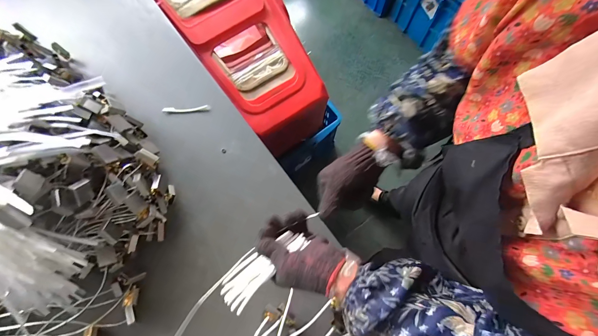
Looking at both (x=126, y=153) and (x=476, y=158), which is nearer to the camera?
(x=476, y=158)

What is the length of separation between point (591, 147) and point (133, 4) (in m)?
0.842

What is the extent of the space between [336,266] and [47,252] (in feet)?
1.256

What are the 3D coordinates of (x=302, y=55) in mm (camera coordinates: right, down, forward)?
(11, -303, 711)

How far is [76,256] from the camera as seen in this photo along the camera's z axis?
0.375 meters

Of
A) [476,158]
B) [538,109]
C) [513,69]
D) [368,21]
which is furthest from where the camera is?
[368,21]

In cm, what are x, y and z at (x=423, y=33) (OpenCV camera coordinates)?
(55.0, -59.2, 116.5)

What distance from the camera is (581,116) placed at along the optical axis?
15.8 centimetres

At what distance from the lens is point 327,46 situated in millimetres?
1232

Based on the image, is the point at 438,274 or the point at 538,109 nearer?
the point at 538,109

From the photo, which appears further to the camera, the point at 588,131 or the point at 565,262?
the point at 565,262

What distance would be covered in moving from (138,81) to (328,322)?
2.065 feet

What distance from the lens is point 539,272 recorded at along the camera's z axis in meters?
0.201

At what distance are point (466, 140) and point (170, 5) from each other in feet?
2.494

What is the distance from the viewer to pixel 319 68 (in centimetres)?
122.1

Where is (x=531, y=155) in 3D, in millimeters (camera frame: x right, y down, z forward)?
(181, -10, 206)

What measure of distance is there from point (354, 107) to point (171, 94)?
2.765 ft

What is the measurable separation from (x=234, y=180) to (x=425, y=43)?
1.142 m

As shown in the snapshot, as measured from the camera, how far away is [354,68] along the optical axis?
49.35 inches

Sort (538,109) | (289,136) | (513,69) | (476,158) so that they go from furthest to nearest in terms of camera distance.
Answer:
(289,136) → (476,158) → (513,69) → (538,109)

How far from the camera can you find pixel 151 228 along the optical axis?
0.478 meters

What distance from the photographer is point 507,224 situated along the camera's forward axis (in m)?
0.240

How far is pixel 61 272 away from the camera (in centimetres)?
38.2
